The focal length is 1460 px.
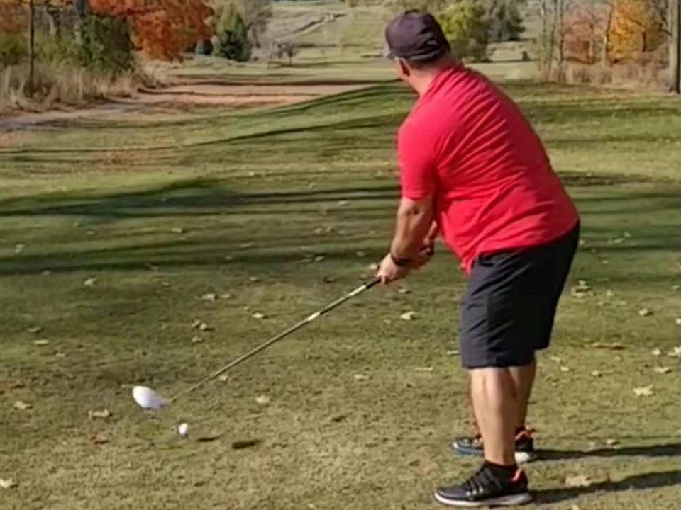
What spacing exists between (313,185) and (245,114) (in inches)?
877

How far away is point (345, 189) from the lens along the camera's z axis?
1664 cm

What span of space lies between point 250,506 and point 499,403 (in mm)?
958

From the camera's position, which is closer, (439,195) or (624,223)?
(439,195)

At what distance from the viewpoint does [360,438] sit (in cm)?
599

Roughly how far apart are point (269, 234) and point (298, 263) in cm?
175

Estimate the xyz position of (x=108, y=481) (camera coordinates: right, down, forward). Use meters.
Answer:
(-0.87, 0.85, 5.47)

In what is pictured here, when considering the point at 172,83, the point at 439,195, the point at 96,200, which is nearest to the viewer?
the point at 439,195

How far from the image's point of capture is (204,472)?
5.57 metres

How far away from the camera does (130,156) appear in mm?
25460

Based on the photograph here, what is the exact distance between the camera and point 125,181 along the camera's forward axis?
18884mm

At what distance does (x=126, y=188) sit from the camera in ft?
57.6

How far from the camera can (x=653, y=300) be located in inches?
364

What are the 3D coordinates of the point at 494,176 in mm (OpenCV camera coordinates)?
(509, -260, 4853)

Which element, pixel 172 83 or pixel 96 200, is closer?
pixel 96 200

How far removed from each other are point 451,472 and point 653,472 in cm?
75

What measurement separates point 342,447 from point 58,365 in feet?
7.15

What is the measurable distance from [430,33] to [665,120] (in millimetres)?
26655

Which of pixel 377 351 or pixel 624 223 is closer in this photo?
pixel 377 351

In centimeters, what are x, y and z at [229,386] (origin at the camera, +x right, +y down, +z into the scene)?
(-53, 62, 694)

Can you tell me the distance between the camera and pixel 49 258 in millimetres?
11307

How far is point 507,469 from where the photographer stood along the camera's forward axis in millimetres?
5091

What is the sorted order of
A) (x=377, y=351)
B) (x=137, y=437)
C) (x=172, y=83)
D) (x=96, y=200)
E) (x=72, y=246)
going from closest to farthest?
(x=137, y=437)
(x=377, y=351)
(x=72, y=246)
(x=96, y=200)
(x=172, y=83)
